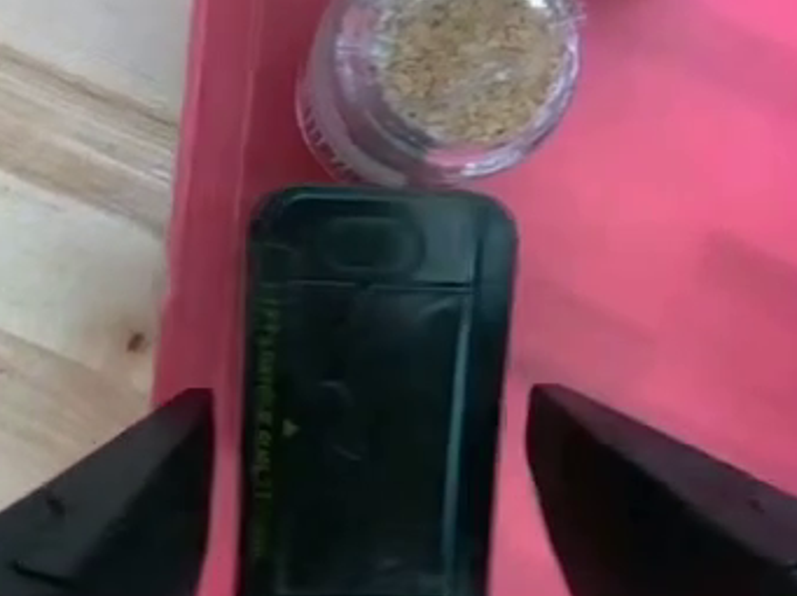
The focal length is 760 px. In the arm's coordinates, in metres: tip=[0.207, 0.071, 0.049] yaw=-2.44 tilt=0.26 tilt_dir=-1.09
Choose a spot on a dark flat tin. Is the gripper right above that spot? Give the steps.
Dark flat tin: pixel (377, 421)
Spot straight below the gripper: (390, 429)
Offset right in the image ≈ -0.005 m
Offset up in the image ≈ 0.008 m
Image right, in the arm's axes = (cos(yaw), sin(yaw)) = (cos(-2.44), sin(-2.44)) = (-0.764, -0.645)
Image up, in the arm's axes = (-sin(yaw), cos(yaw)) = (0.645, -0.764)
Move = offset right × image right + offset up × image up = -0.005 × (-0.764, -0.645) + 0.008 × (0.645, -0.764) = (0.009, -0.003) m
New position = tip + move = (0.207, 0.071) + (0.009, -0.003) = (0.216, 0.068) m
Distance to move = √(0.009² + (-0.003)²) = 0.009 m
Lined up (within 0.02 m)? 0.009 < 0.02, so yes
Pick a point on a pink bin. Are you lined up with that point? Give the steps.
Pink bin: pixel (788, 283)
Spot straight below the gripper: (390, 429)
Offset right in the image ≈ 0.105 m
Offset up in the image ≈ 0.015 m
Image right, in the arm's axes = (cos(yaw), sin(yaw)) = (cos(-2.44), sin(-2.44)) = (-0.764, -0.645)
Image up, in the arm's axes = (-sin(yaw), cos(yaw)) = (0.645, -0.764)
Move = offset right × image right + offset up × image up = 0.105 × (-0.764, -0.645) + 0.015 × (0.645, -0.764) = (-0.071, -0.079) m
New position = tip + move = (0.207, 0.071) + (-0.071, -0.079) = (0.136, -0.008) m
Distance to move = √((-0.071)² + (-0.079)²) = 0.106 m
Lined up (within 0.02 m)? 0.106 ≥ 0.02, so no
